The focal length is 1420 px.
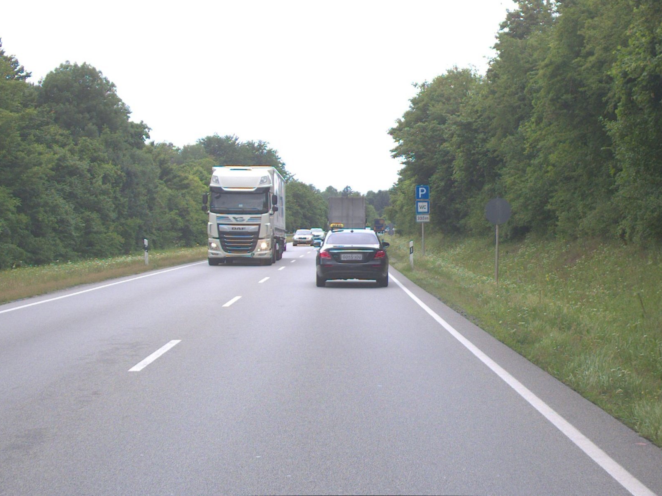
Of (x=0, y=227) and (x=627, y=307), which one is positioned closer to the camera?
(x=627, y=307)

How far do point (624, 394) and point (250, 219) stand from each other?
45.1 meters

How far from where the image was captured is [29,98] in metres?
72.4

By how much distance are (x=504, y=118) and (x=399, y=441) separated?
5144 cm

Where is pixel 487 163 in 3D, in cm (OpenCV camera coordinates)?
(692, -375, 6269)

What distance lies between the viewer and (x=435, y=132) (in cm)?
7990

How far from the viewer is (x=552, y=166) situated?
1899 inches

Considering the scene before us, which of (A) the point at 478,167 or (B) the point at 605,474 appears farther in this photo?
(A) the point at 478,167

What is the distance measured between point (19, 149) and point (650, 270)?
46933mm

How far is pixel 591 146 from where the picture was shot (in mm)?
44440

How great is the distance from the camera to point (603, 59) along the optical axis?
111ft

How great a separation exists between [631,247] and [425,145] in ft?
145

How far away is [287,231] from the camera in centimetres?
6051

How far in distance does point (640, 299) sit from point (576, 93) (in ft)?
42.0

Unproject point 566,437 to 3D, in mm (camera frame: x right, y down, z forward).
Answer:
(1699, 1361, 10203)

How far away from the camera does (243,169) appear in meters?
59.5

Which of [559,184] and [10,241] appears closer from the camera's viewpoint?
[559,184]

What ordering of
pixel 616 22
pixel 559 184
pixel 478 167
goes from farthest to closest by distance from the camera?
pixel 478 167, pixel 559 184, pixel 616 22

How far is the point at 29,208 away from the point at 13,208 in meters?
0.81

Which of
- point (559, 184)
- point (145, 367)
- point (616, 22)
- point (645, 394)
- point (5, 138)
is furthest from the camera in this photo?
point (5, 138)

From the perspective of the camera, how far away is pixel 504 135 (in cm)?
5989

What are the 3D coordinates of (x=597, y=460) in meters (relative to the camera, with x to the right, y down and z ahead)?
(1.74, 1.38, 9.22)

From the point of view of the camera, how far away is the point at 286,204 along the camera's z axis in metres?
59.7
